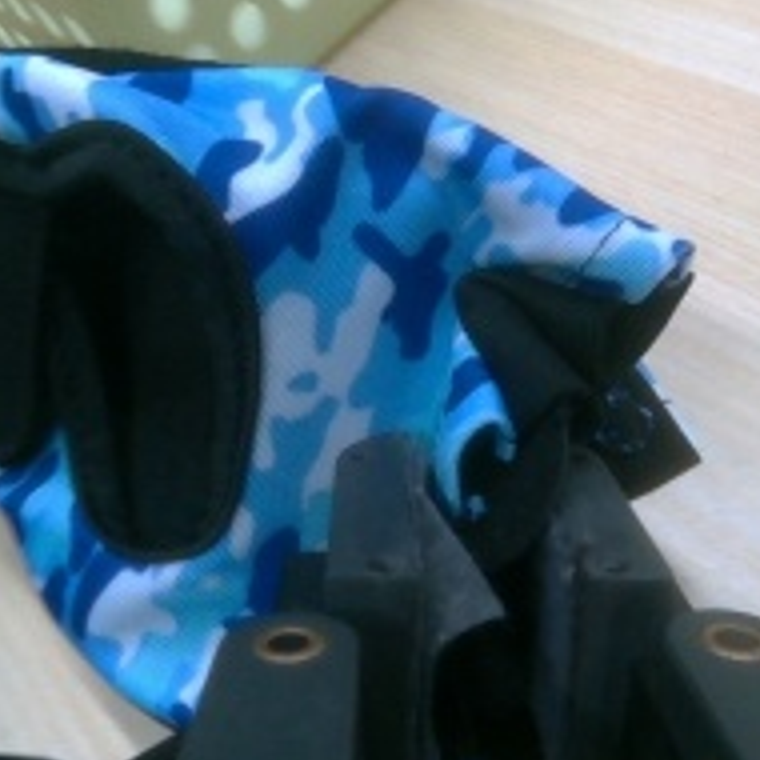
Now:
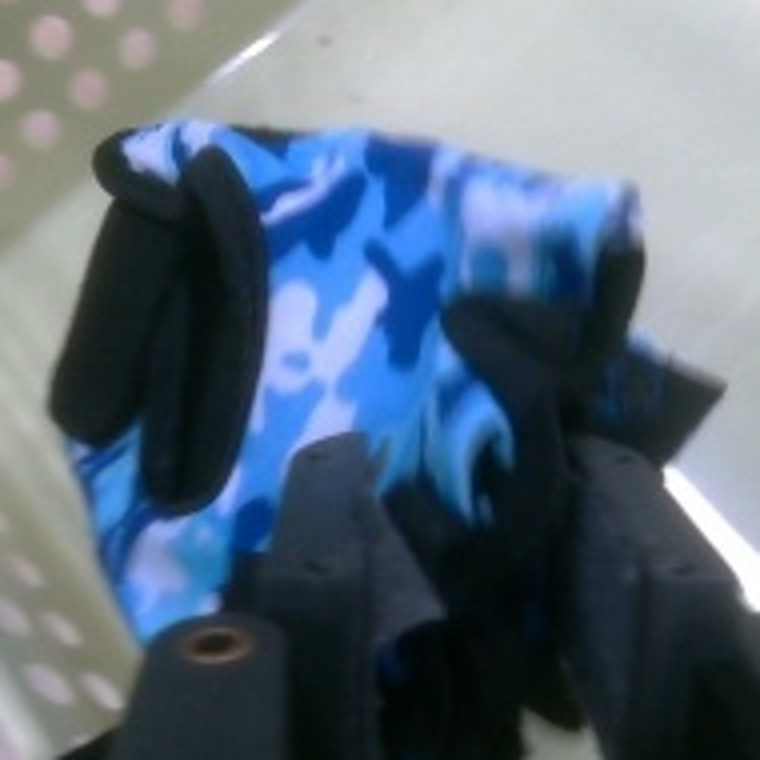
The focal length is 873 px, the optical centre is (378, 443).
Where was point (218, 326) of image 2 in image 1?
moved
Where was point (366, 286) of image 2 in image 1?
moved
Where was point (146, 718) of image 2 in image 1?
on the gripper
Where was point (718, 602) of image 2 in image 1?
on the gripper
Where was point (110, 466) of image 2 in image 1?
moved
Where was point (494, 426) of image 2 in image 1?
moved
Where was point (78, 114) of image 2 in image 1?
out of view
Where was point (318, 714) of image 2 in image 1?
on the gripper
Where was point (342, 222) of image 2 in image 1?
moved
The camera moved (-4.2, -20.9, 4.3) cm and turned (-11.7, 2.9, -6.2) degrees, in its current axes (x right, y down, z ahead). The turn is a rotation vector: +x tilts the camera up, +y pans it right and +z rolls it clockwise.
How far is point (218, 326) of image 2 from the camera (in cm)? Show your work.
In image 1: it moved, so can't triangulate
Depth ≈ 11.3 cm
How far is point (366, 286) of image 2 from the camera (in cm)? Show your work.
In image 1: it moved, so can't triangulate
Depth ≈ 10.3 cm
